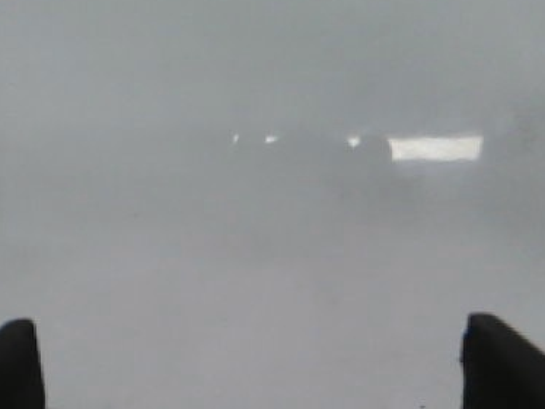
- Distance of the whiteboard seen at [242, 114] from the gripper fingertips? (in cm)
- ~19.0 centimetres
